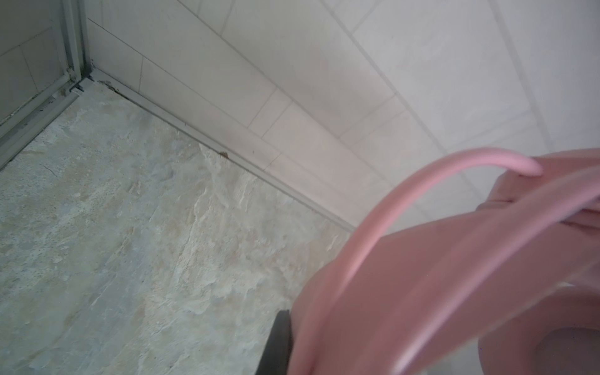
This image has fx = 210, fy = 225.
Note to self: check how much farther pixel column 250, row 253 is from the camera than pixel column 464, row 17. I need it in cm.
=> approx. 16 cm
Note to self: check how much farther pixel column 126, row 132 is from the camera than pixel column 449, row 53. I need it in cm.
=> approx. 5 cm
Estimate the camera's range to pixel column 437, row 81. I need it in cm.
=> approx. 36 cm
